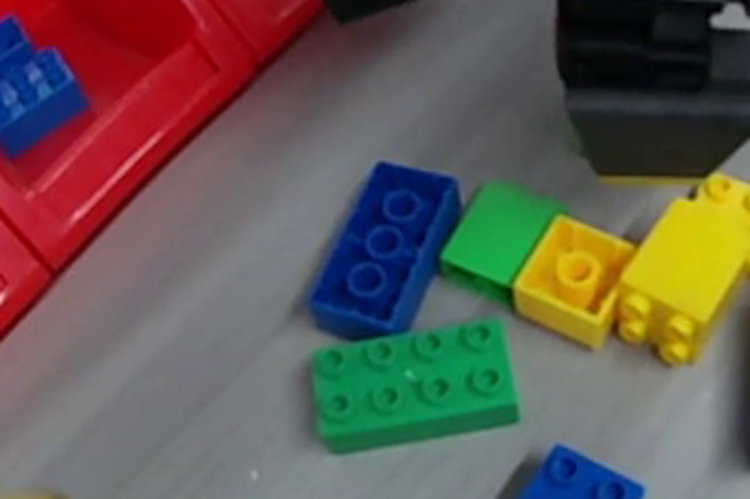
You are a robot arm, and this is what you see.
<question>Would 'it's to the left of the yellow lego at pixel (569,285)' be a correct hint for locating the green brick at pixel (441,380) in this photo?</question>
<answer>Yes</answer>
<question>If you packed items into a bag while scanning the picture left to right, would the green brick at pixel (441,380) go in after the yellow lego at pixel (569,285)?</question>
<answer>No</answer>
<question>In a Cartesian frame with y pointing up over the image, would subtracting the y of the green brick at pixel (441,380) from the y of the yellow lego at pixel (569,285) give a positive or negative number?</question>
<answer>Positive</answer>
